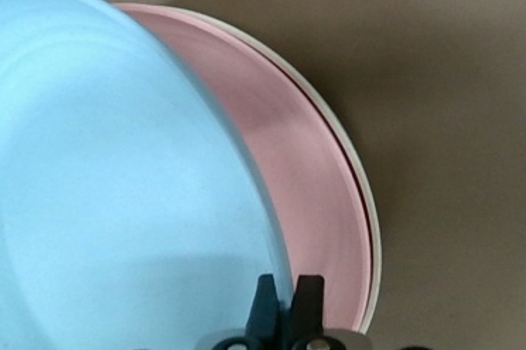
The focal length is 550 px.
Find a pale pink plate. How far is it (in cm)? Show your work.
Location: (296, 174)
Edges: (195, 13), (376, 294)
Apparent size = sqrt((376 - 195)^2 + (294 - 13)^2) = 334 px
Physical size ≈ 13.6 cm
Depth = focal length * physical size / apparent size = 550 * 13.6 / 334 = 22.4 cm
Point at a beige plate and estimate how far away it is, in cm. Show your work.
Location: (369, 219)
Edges: (194, 11), (377, 295)
Apparent size = sqrt((377 - 194)^2 + (295 - 11)^2) = 338 px
Physical size ≈ 13.8 cm
Depth = focal length * physical size / apparent size = 550 * 13.8 / 338 = 22.5 cm
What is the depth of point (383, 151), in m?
0.223
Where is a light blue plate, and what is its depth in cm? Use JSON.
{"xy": [54, 189], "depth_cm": 21.3}
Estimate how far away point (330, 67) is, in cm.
22.1
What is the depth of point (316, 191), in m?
0.223
